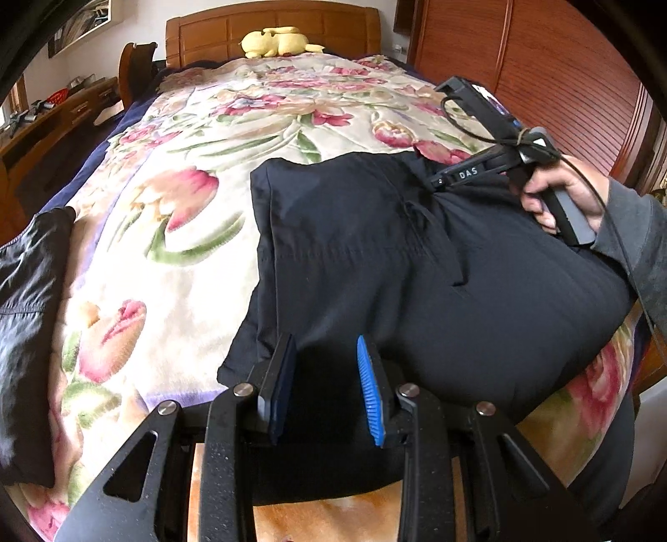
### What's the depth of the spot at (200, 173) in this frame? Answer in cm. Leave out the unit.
28.6

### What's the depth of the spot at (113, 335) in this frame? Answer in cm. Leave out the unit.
14.7

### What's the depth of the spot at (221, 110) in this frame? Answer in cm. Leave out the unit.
47.6

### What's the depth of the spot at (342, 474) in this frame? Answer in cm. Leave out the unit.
9.8

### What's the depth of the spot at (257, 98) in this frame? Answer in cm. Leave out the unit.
53.6

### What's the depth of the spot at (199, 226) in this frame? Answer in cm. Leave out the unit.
22.6

